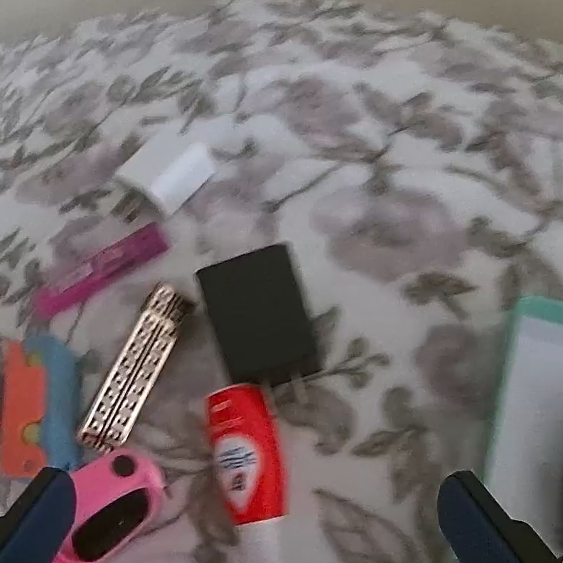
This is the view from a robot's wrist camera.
(1) From which side of the photo should a sideways-moving cover start so that the white charger @ (x=175, y=177) stays visible longer than the black charger @ (x=260, y=326), right or left?
Solution: right
(2) If the image were rotated 90 degrees counterclockwise, would the red-and-white tube @ (x=246, y=468) be above or below the magenta tube @ (x=104, y=269)?
Solution: above
(3) To grab the black charger @ (x=260, y=326) from the side while staying clear of the white charger @ (x=175, y=177), approach from its left or right side, camera's view?
Solution: right
(4) If the camera were level and pointing due north, would the gold patterned case @ (x=139, y=369) be toward the west or east?
Solution: west
(5) If you slide a sheet of paper up over the printed photo from its bottom edge, which of the black charger @ (x=260, y=326) or the white charger @ (x=175, y=177) gets hidden first?
Solution: the black charger
(6) Suppose each object is pasted where the other one was. Is the magenta tube @ (x=104, y=269) now to the right or left of the red-and-white tube @ (x=246, y=468)?
Solution: right
